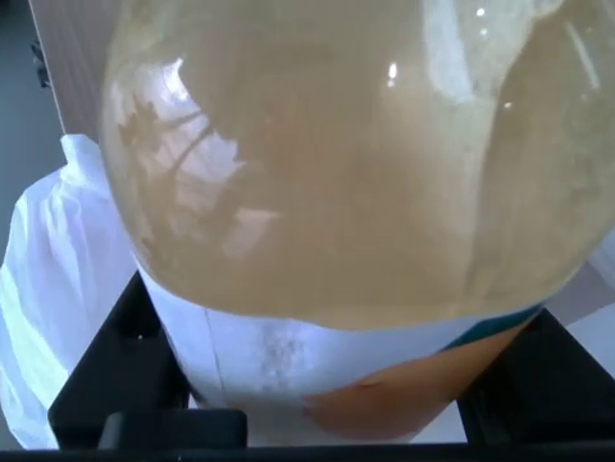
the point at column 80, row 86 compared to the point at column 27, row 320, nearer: The point at column 27, row 320.
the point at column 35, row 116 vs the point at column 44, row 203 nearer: The point at column 44, row 203.
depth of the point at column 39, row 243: 5.6 inches.
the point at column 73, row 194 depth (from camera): 5.6 inches.
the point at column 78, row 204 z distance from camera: 5.6 inches.
